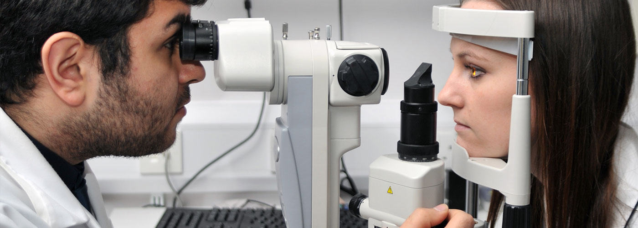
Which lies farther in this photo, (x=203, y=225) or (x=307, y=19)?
(x=307, y=19)

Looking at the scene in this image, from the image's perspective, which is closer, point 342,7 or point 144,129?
point 144,129

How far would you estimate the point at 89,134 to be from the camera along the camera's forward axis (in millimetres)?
871

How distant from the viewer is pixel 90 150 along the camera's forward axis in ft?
2.97

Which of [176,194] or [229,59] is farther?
[176,194]

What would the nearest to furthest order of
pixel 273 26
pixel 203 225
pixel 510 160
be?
1. pixel 510 160
2. pixel 203 225
3. pixel 273 26

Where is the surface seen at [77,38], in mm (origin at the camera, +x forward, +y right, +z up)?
(788, -351, 110)

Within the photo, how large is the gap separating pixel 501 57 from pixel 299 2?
700 mm

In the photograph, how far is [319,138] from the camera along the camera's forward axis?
2.68 ft

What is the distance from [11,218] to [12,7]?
1.03 ft

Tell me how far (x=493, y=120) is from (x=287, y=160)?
1.08 ft

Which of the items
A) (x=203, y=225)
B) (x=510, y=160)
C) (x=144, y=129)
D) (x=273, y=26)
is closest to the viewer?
(x=510, y=160)

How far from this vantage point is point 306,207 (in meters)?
0.84

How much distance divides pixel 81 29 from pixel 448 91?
573mm

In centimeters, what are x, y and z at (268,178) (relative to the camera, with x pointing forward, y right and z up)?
(143, -13, -17)

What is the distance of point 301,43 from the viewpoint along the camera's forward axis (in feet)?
2.68

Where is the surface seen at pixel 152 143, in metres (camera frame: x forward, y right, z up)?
(0.93, -0.29, -0.05)

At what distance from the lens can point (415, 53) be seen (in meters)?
1.45

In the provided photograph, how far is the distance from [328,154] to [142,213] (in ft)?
2.24

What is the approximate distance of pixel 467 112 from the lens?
2.85 ft

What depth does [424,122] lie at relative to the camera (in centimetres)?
78

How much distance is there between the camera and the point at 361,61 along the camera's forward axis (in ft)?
2.59

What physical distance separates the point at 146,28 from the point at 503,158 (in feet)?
2.04
